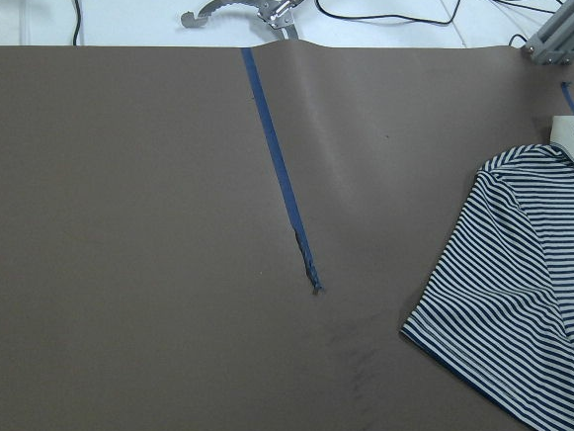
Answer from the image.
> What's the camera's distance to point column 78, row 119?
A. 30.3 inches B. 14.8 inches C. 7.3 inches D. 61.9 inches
B.
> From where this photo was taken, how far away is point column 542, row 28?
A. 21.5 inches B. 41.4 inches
A.
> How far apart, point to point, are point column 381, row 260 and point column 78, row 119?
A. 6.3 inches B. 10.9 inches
B.
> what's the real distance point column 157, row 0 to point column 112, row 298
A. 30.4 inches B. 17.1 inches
B.
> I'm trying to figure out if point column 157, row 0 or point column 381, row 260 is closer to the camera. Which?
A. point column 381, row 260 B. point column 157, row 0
A.
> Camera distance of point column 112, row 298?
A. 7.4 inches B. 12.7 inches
B.
